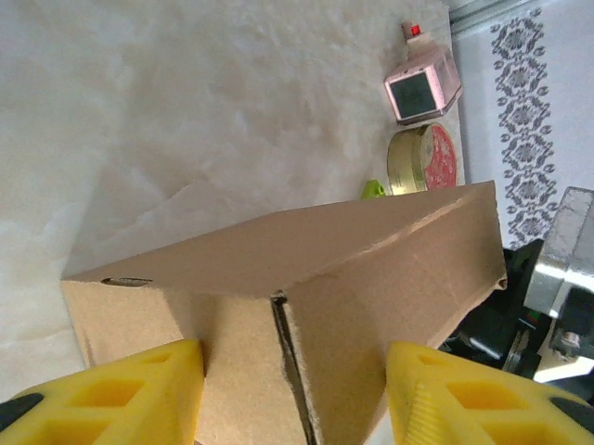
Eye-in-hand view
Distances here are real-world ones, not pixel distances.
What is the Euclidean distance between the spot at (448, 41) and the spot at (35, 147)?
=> ~58.0 cm.
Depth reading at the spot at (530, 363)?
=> ~16.9 cm.
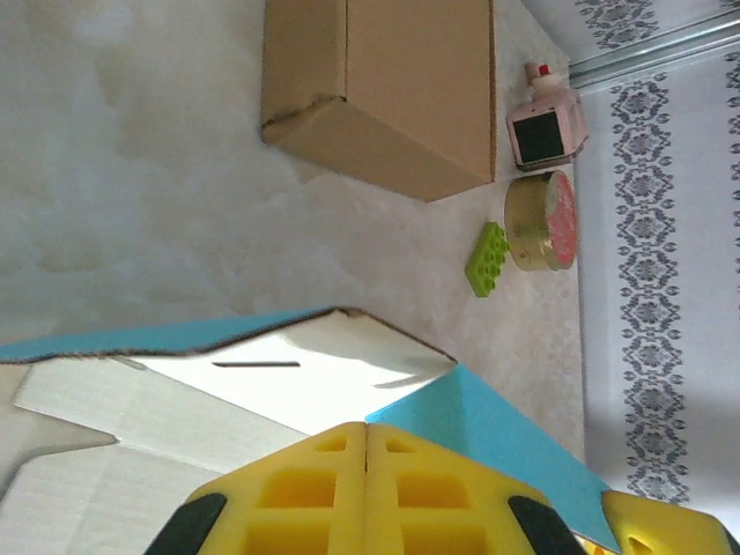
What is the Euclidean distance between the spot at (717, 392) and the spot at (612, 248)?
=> ~22.7 cm.
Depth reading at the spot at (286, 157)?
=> ~22.9 cm.
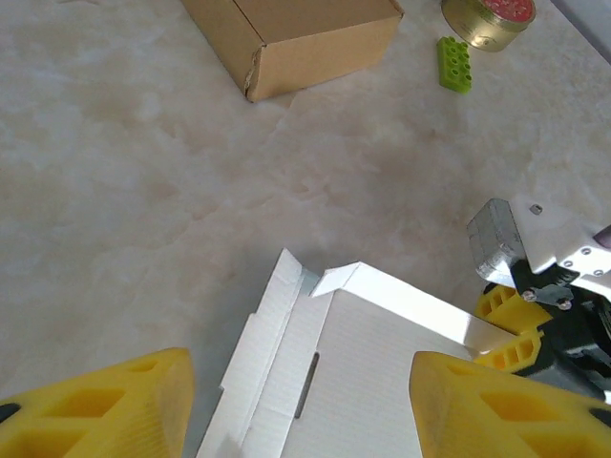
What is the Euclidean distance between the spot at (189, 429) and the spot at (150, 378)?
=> ~15.1 cm.
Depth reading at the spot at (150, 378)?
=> ~7.4 cm.
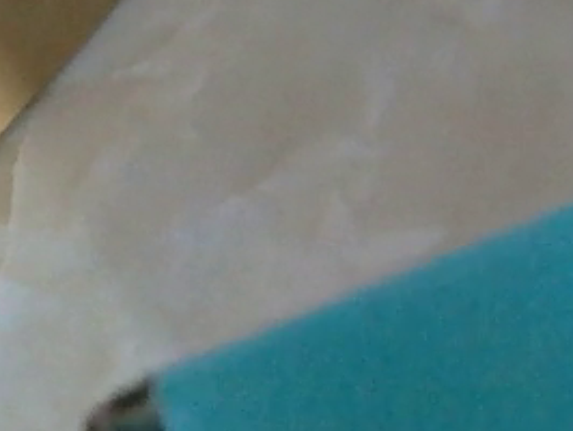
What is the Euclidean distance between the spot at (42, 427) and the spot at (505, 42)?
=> ~12.5 cm.
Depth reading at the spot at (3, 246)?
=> ~18.4 cm.
